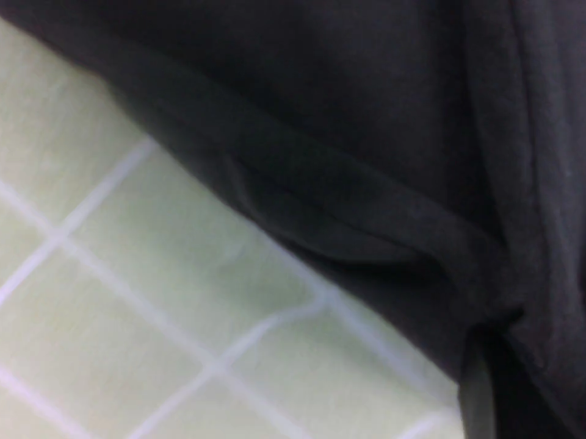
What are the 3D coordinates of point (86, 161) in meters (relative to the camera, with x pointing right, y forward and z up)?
(-0.043, 0.117, 0.012)

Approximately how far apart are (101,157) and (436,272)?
0.248 ft

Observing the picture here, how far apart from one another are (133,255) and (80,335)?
0.025 meters

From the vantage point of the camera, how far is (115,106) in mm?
114

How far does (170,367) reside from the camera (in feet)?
0.433

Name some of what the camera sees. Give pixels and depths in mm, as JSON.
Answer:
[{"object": "tablecloth", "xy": [34, 244], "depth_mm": 124}, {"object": "shirt", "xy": [370, 91], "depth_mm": 116}]

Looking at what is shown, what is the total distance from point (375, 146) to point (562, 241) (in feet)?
0.146

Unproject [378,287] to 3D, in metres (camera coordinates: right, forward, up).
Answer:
(0.019, 0.123, -0.015)

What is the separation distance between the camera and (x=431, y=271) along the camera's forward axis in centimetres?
12.2

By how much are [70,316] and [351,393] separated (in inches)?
2.67

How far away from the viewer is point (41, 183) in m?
0.119

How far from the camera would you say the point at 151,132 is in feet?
0.383

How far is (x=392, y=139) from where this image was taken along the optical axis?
0.390 ft

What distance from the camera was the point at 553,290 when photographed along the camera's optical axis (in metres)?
0.115

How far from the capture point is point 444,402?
13.1cm
